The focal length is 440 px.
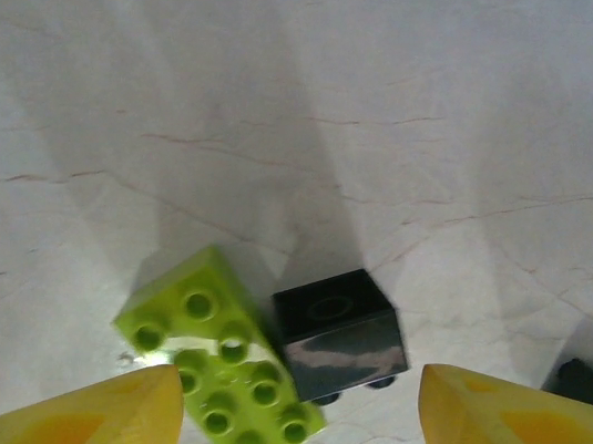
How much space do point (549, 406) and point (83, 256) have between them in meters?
0.123

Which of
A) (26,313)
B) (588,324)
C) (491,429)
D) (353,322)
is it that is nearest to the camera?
(491,429)

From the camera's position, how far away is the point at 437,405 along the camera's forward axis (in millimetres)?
82

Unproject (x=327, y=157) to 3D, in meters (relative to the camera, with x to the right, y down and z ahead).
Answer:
(0.009, -0.019, 0.132)

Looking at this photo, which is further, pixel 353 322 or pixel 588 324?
pixel 588 324

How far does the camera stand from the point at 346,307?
0.118 metres

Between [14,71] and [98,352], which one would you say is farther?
[98,352]

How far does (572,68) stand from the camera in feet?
0.438

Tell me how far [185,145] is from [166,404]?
0.237 feet

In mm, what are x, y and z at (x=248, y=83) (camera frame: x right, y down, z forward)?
(-14, -40, 124)

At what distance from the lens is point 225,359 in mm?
118

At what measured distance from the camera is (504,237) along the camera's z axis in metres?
0.144

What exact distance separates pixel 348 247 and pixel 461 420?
73 mm

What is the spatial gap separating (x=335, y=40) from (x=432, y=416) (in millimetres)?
100

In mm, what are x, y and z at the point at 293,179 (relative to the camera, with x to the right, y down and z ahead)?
(-1, -13, 132)

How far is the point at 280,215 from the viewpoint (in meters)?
0.134

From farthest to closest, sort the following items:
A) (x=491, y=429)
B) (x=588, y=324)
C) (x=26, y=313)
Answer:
1. (x=588, y=324)
2. (x=26, y=313)
3. (x=491, y=429)

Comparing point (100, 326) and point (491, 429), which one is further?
point (100, 326)

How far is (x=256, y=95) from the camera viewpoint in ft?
0.411

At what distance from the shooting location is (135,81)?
0.121m

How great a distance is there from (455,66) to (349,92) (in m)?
0.033

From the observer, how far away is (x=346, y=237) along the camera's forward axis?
0.138 metres

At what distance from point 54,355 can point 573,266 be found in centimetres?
17.5
